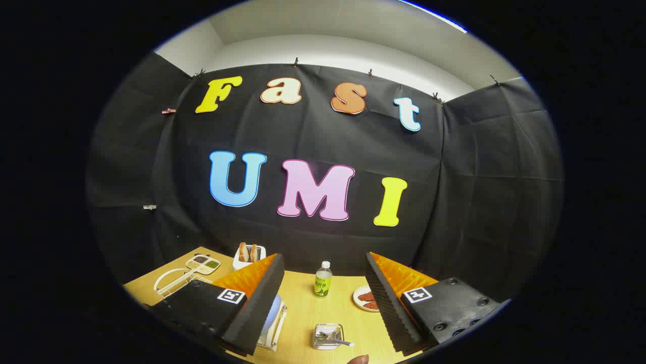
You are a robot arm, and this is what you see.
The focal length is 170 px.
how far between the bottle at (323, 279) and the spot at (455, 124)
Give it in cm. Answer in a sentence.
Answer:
distance from the bottle at (323, 279) to the spot at (455, 124) is roughly 121.6 cm
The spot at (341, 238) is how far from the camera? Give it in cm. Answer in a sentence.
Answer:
The z-distance from the camera to the spot at (341, 238) is 76.7 cm.
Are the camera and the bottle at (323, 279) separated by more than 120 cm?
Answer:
no
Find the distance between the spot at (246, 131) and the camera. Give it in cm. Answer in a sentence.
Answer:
Relative to the camera, the spot at (246, 131) sits at a depth of 68.6 cm.
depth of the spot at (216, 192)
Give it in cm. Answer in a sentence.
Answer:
The picture puts the spot at (216, 192) at a depth of 68.0 cm.
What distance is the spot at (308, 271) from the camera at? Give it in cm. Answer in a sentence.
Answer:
Along the camera's viewing axis, the spot at (308, 271) is 75.3 cm out.
